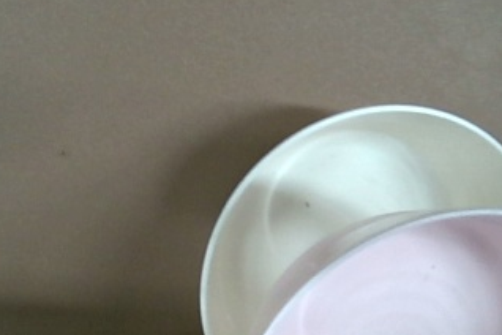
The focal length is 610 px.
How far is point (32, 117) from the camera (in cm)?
20.2
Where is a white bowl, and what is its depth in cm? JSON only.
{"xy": [359, 165], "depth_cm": 21.8}
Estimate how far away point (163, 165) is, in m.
0.215
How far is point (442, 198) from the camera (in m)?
0.224
